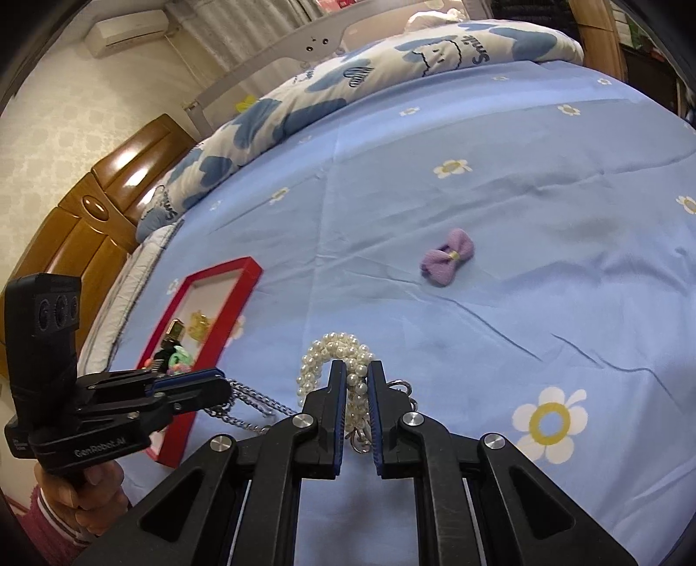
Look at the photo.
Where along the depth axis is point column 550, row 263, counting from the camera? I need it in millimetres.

approx. 168 millimetres

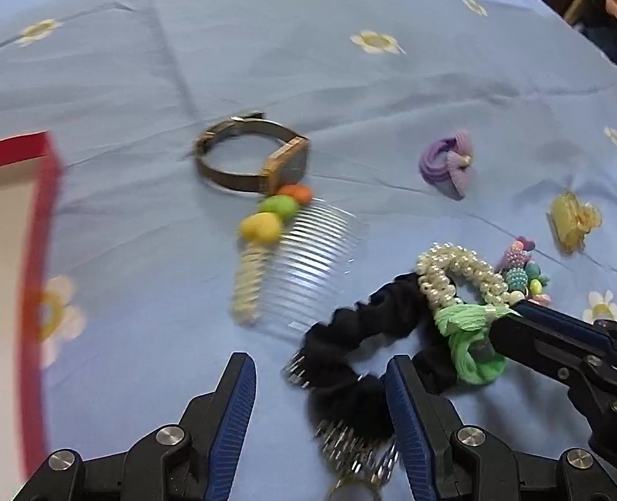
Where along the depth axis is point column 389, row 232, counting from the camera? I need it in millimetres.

approx. 204 millimetres

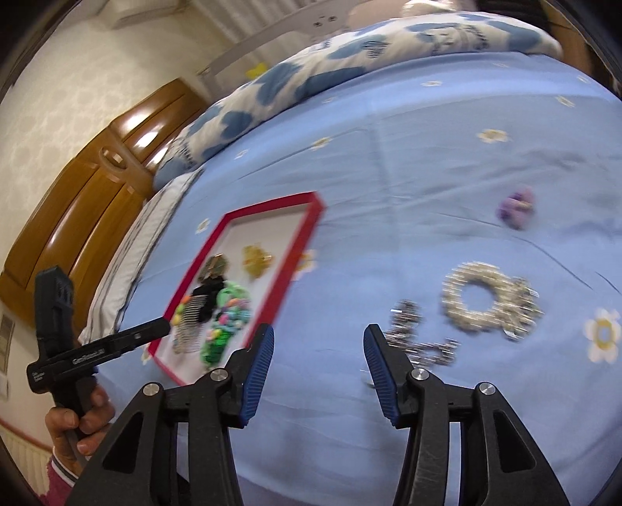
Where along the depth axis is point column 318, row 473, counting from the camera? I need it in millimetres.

approx. 132 millimetres

